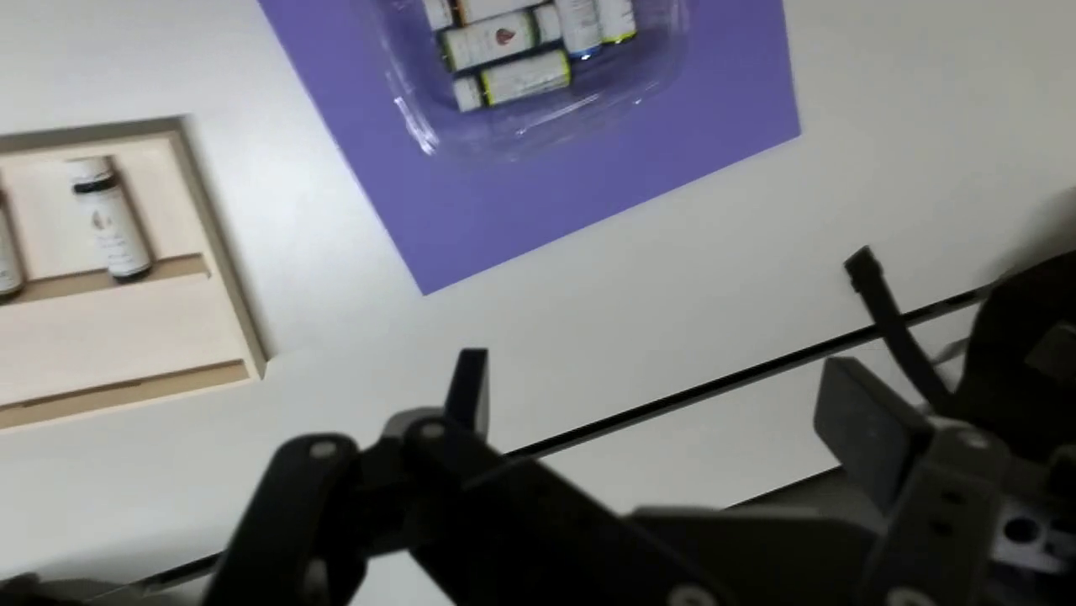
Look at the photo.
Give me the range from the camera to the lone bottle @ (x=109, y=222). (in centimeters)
39 centimeters
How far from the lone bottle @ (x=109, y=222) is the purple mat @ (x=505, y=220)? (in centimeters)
26 centimeters
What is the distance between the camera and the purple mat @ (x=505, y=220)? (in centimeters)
47 centimeters
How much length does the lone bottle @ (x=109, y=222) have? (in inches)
3 inches
